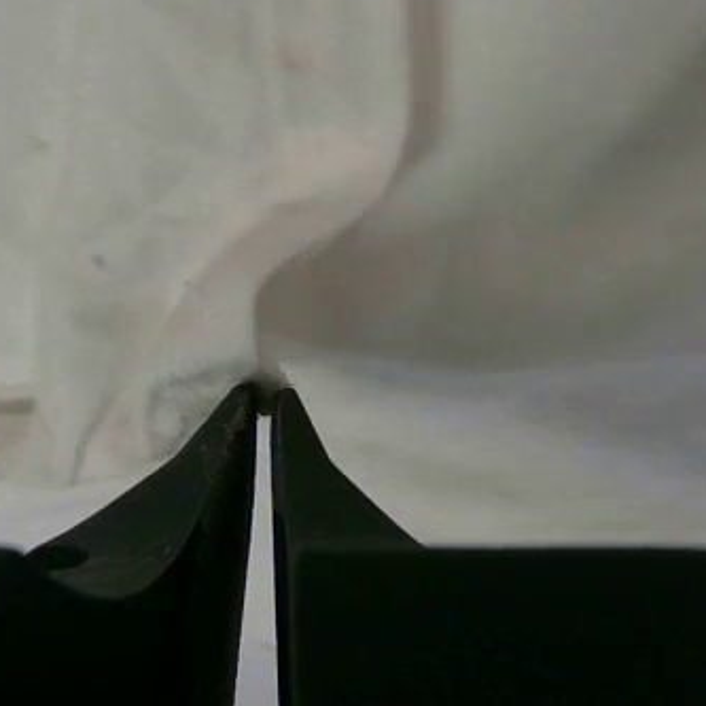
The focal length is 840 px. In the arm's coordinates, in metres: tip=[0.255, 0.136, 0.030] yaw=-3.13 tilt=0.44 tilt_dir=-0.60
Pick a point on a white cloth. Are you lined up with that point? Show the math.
White cloth: pixel (520, 124)
Where the gripper would land: (302, 343)
Gap right in the image ≈ 0.035 m
Gap up in the image ≈ 0.051 m
Image right, in the arm's axes = (cos(yaw), sin(yaw)) = (cos(-3.13), sin(-3.13)) = (-1.000, -0.012)
Image up, in the arm's axes = (-sin(yaw), cos(yaw)) = (0.012, -1.000)
Move = gap right × image right + gap up × image up = 0.035 × (-1.000, -0.012) + 0.051 × (0.012, -1.000) = (-0.034, -0.051) m
New position = tip + move = (0.255, 0.136) + (-0.034, -0.051) = (0.221, 0.085) m
Length of the move = √((-0.034)² + (-0.051)²) = 0.061 m
Lined up (within 0.02 m)? 0.061 ≥ 0.02, so no
